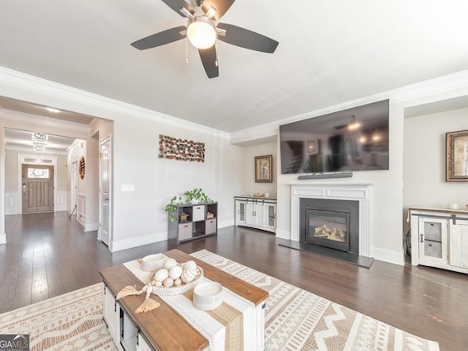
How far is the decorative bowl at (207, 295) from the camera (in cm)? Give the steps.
Opposite edges: (208, 280), (208, 311)
Real size ≈ 18.9 cm
Apparent size = 311 - 280 = 31 px
Focal length ≈ 200 px
Depth = focal length · real size / apparent size = 200 · 18.9 / 31 = 121.9 cm
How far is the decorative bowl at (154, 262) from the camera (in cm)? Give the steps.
Opposite edges: (140, 263), (167, 258)
Real size ≈ 23.8 cm
Apparent size = √((167 - 140)² + (263 - 258)²) = 27 px
Depth = focal length · real size / apparent size = 200 · 23.8 / 27 = 176.3 cm
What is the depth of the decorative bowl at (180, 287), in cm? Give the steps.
Opposite edges: (151, 292), (203, 271)
Real size ≈ 37.7 cm
Apparent size = √((203 - 151)² + (292 - 271)²) = 56 px
Depth = focal length · real size / apparent size = 200 · 37.7 / 56 = 134.6 cm
